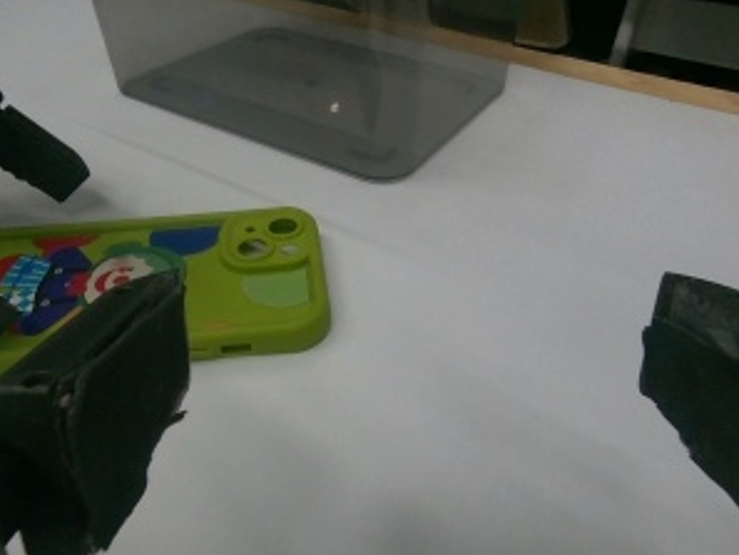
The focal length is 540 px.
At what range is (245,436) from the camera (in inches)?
6.72

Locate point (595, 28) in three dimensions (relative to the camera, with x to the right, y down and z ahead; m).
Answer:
(0.641, -0.705, 1.525)

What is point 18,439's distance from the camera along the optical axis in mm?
59

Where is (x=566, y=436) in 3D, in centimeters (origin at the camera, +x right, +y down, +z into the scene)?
(6.2, 5.1, 17.4)

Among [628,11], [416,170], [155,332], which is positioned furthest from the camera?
[628,11]

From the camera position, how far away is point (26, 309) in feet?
0.634

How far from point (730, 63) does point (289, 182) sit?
1596mm

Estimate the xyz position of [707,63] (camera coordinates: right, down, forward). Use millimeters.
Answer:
(904, -573, 1444)

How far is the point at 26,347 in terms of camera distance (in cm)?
17.9

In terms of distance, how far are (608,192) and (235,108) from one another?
207 mm

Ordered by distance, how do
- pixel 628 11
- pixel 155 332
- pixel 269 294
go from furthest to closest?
pixel 628 11 > pixel 269 294 > pixel 155 332

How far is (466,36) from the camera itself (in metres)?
0.282

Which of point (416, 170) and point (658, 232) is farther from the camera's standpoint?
point (416, 170)

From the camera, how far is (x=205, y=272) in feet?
0.692

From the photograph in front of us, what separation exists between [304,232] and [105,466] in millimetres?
167

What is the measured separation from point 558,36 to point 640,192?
0.217 metres

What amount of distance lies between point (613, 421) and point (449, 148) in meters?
0.183

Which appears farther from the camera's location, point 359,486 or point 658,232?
point 658,232

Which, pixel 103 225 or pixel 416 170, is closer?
pixel 103 225

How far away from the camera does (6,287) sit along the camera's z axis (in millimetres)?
202

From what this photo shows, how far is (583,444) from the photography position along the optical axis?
17.2cm

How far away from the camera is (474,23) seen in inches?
11.16
